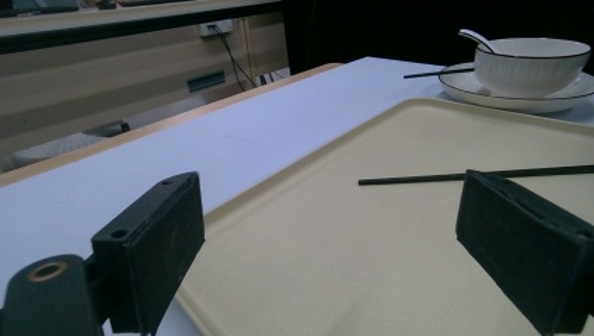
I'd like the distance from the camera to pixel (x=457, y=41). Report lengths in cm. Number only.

75.1

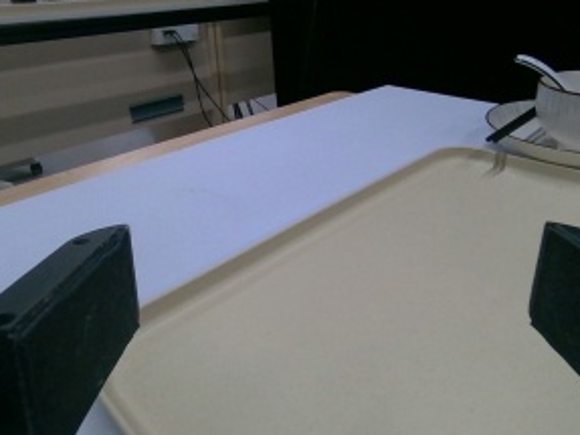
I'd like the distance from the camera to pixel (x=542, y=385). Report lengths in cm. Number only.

19.2

